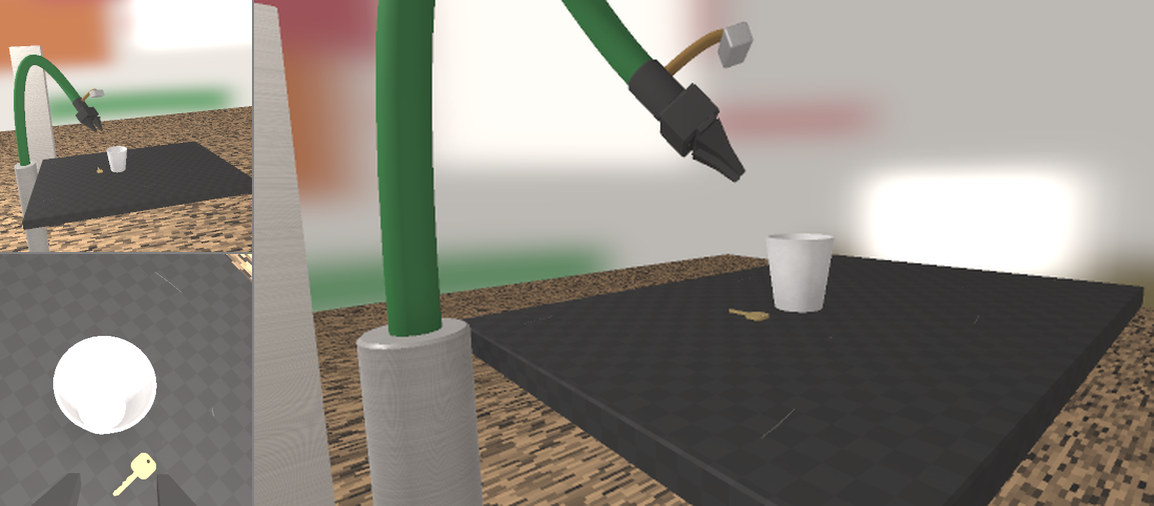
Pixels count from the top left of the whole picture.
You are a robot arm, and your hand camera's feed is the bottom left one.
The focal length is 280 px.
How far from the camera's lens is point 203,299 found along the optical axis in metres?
0.368

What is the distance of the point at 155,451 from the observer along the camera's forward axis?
0.293m

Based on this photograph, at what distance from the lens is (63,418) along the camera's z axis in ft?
0.961

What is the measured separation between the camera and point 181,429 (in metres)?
0.304

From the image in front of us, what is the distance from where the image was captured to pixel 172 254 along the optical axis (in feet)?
1.273

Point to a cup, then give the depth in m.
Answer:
[104, 384], 0.307 m

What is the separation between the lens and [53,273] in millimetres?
353

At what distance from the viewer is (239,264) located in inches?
57.19

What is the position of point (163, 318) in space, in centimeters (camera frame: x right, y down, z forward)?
(4.8, -7.8, 35.0)

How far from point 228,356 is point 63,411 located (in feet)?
0.747

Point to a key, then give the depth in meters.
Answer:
(139,471), 0.281 meters

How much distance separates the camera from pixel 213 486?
288mm

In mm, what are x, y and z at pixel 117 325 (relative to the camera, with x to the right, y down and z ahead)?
(-11, -68, 339)
